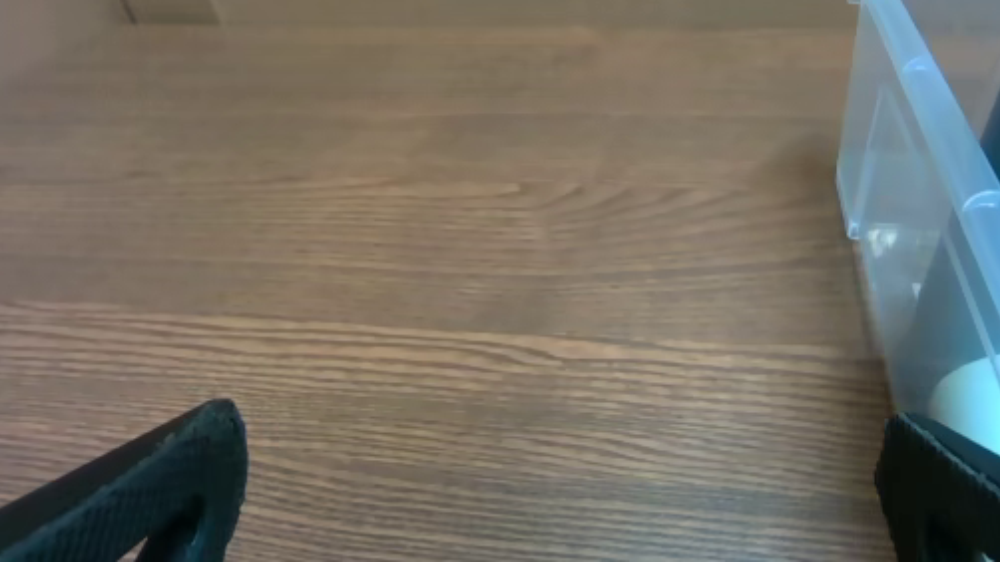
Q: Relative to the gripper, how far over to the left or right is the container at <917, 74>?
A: Roughly 130 millimeters to the right.
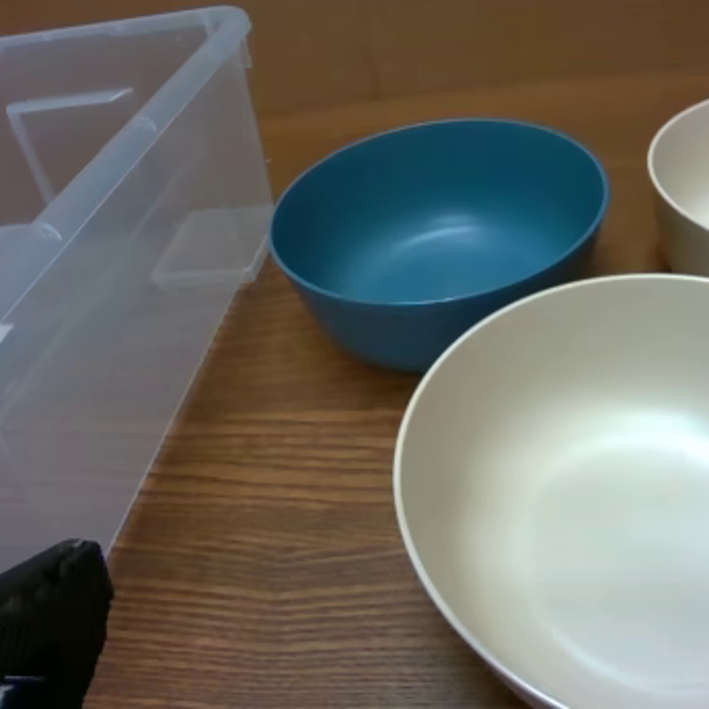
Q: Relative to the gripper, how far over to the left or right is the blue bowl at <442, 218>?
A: Roughly 14 millimeters to the right.
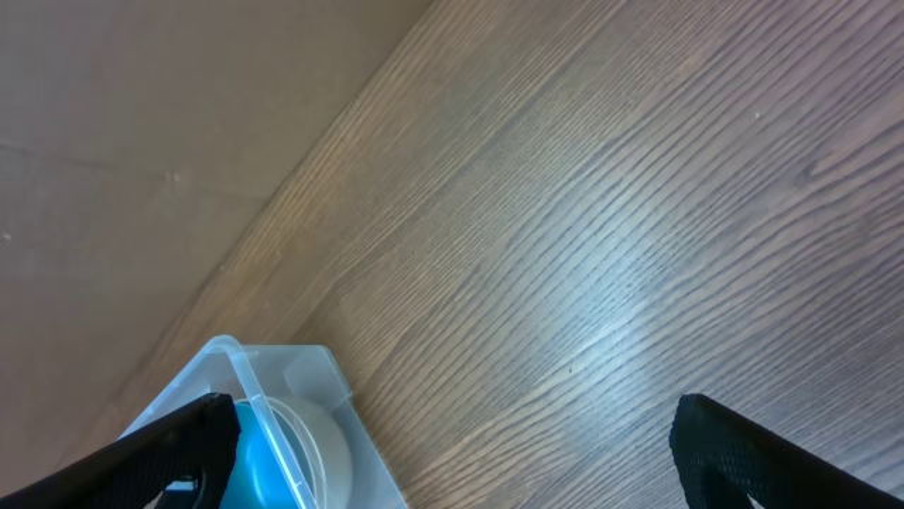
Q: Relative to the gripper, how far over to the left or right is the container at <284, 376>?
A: Roughly 177 millimeters to the left.
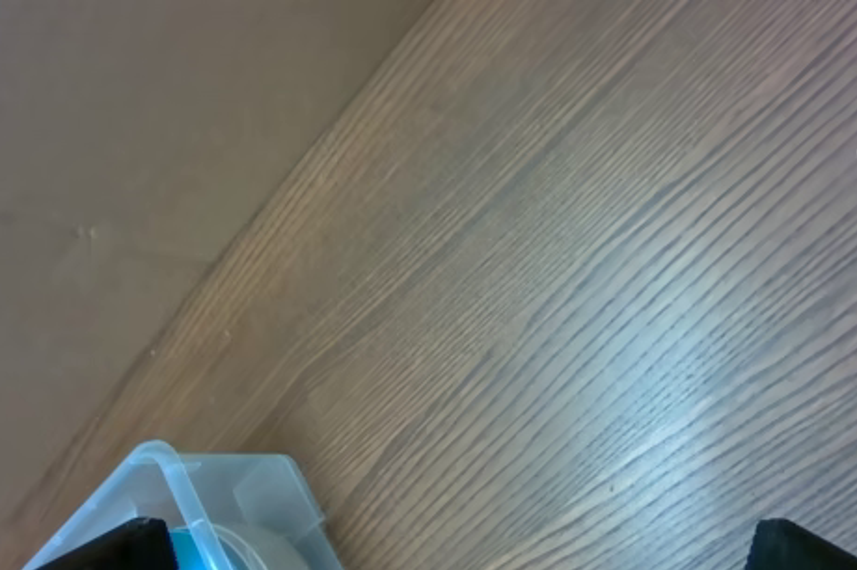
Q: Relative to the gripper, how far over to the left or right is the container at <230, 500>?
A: Roughly 176 millimeters to the left.
